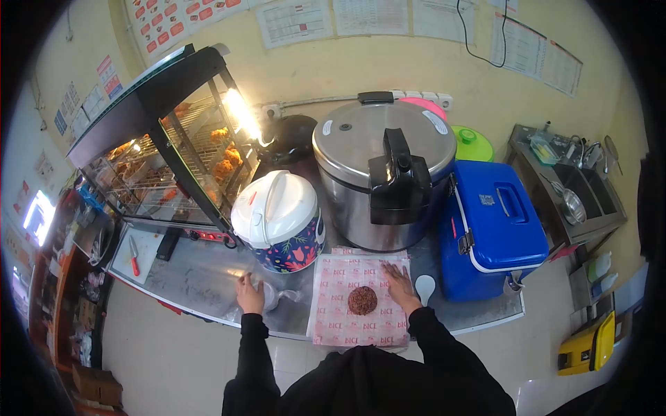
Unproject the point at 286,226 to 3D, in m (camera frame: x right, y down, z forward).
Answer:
(-0.109, 0.053, 0.552)

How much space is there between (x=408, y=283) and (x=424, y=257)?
0.136 metres

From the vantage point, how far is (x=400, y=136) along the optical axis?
1.249ft

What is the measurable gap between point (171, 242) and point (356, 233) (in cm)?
79.3

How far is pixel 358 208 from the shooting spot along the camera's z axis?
23.43 inches

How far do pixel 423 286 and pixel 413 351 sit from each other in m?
0.200

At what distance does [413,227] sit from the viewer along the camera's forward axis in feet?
2.012

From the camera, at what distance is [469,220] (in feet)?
1.280

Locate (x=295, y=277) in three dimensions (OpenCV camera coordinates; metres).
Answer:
(-0.106, 0.226, 0.651)

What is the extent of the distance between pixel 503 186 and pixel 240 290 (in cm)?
72.8

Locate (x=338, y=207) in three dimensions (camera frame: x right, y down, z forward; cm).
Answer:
(2.7, 0.2, 60.0)

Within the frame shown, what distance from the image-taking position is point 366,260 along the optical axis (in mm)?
652

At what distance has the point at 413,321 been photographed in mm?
442

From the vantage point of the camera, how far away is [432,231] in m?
0.660

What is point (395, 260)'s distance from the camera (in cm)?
64.2

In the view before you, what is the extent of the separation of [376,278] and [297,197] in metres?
0.329

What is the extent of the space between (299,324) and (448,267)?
0.445 m

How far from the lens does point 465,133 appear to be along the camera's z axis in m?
0.545
